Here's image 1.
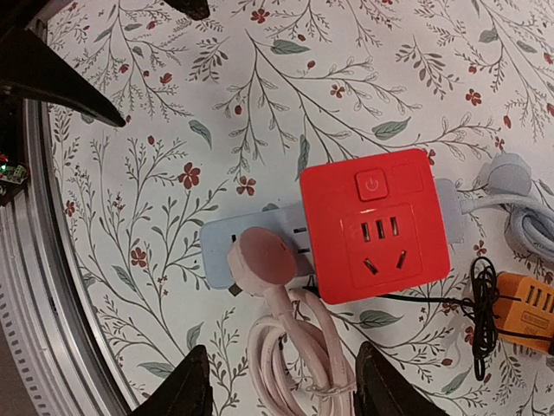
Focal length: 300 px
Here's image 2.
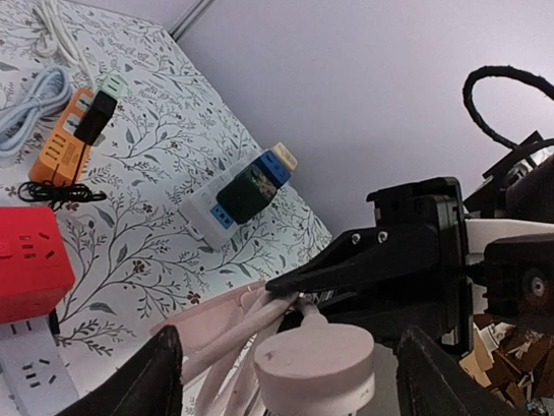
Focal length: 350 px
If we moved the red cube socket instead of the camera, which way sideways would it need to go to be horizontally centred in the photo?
right
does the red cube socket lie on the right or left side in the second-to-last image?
right
